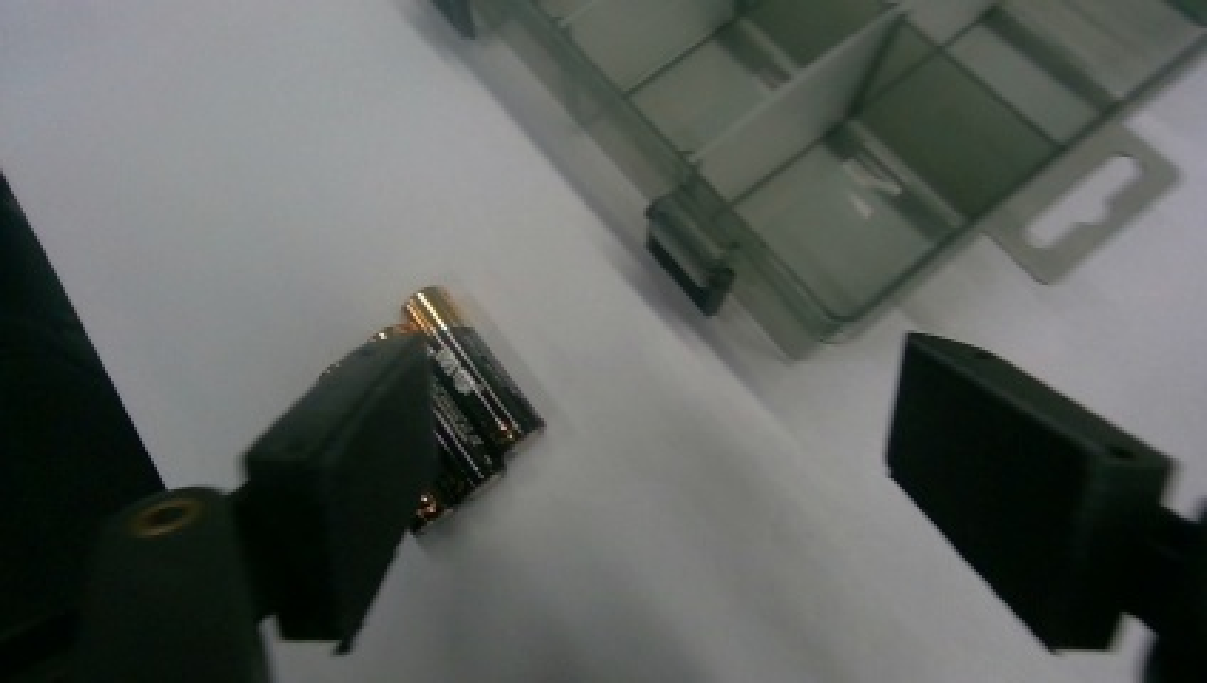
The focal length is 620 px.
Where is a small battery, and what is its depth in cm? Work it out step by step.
Pixel: (476, 379)
Endpoints: (411, 297), (520, 443)
Apparent size = √((520 - 411)² + (443 - 297)²) = 182 px
Physical size ≈ 5.0 cm
Depth = focal length × physical size / apparent size = 620 × 5.0 / 182 = 17.0 cm
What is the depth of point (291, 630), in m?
0.068
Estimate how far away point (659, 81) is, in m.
0.188
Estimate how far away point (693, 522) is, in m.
0.156
